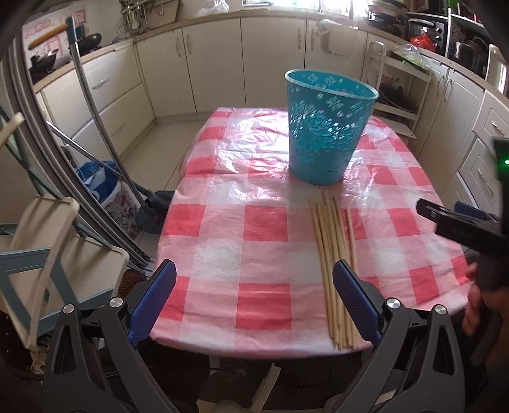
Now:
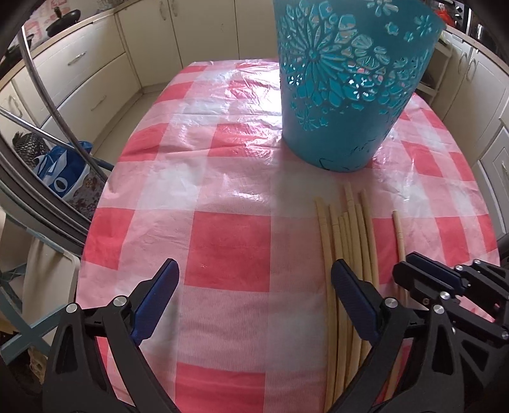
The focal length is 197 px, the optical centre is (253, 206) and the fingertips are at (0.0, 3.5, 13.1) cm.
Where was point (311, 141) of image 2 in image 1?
[305, 169]
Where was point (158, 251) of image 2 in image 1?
[225, 225]
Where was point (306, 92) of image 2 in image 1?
[302, 144]
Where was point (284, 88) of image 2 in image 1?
[291, 141]
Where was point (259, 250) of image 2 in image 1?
[281, 223]
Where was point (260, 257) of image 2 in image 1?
[282, 226]
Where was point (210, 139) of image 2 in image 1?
[247, 168]
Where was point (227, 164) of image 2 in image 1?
[259, 182]
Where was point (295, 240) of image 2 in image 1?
[299, 218]
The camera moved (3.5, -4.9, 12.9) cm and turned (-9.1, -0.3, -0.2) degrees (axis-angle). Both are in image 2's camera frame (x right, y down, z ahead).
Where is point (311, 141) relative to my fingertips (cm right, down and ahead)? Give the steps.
Match in image 1: (305, 169)
Lens distortion: small
With the camera's turn undone = (305, 169) rotated by (9.1, 0.3, 0.2) degrees = (309, 135)
Shift in y = 135 - 141 = -6 px, too small to triangulate
Estimated depth ≈ 14.7 cm
Right of the camera ≈ 4.7 cm
Down from the camera ≈ -5.3 cm
From the fingertips = (right, down, depth) - fingertips = (4.7, -5.3, 14.7) - (0.0, 3.5, 13.1) = (4.7, -8.8, 1.6) cm
Would closing now pinch that exact spot? no
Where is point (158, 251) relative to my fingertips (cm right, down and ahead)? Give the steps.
Match in image 1: (225, 225)
Lens distortion: too large to triangulate
Estimated depth ≈ 12.9 cm
Right of the camera ≈ -6.9 cm
Down from the camera ≈ 3.3 cm
From the fingertips = (right, down, depth) - fingertips = (-6.9, 3.3, 12.9) - (0.0, 3.5, 13.1) = (-6.9, -0.2, -0.2) cm
Would closing now pinch that exact spot? no
